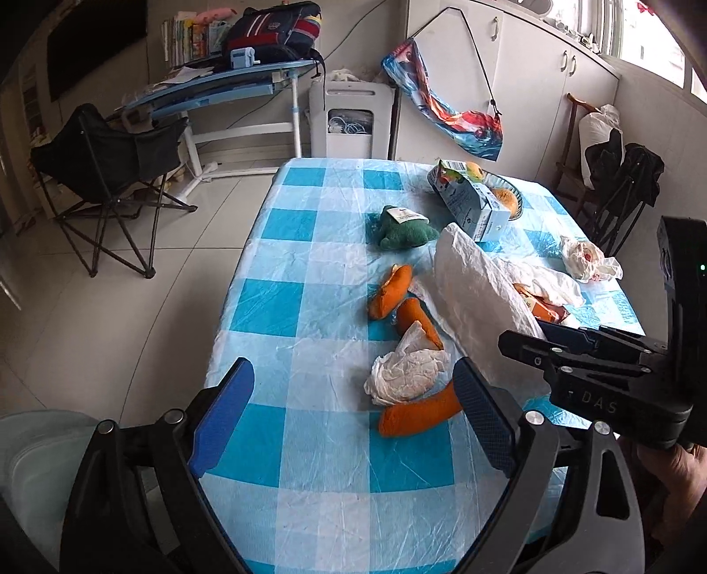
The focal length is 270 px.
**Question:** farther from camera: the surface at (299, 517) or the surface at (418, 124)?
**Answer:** The surface at (418, 124).

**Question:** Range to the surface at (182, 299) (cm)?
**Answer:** 74.7 cm.

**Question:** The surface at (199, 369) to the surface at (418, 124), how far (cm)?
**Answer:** 122.0 cm.

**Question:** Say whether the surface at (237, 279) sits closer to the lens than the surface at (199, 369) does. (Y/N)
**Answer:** Y.

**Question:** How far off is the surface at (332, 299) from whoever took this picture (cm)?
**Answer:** 22.7 cm.

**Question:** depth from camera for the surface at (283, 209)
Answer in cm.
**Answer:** 30.7 cm.

